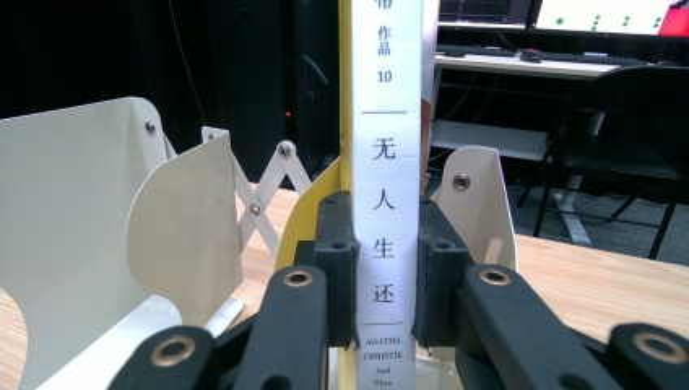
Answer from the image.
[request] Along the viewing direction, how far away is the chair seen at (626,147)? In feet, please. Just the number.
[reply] 4.8
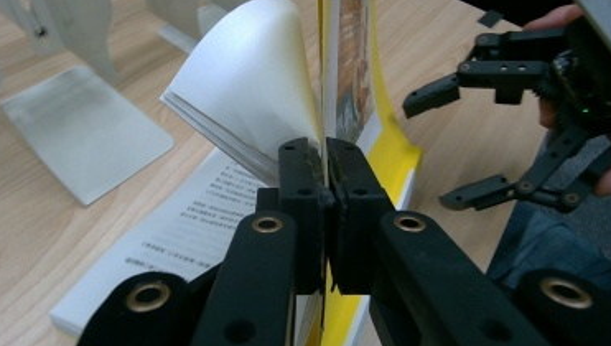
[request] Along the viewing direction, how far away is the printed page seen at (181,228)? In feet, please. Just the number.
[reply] 0.8
